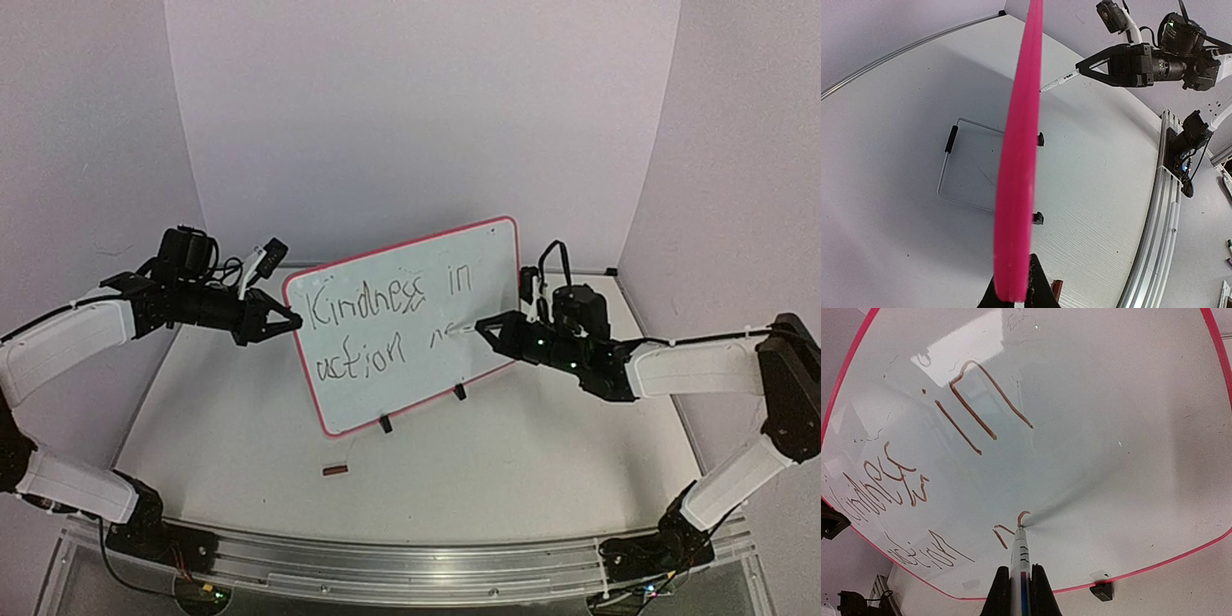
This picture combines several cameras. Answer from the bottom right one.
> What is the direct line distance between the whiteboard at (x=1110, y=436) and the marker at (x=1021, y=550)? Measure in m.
0.080 meters
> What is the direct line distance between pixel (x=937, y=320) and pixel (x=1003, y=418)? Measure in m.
0.063 meters
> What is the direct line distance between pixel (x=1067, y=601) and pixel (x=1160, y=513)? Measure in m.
0.170 meters
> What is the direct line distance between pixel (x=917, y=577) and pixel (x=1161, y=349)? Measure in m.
0.397 meters
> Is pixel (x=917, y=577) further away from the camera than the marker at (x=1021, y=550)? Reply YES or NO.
YES
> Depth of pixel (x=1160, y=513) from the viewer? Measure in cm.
13.5 centimeters
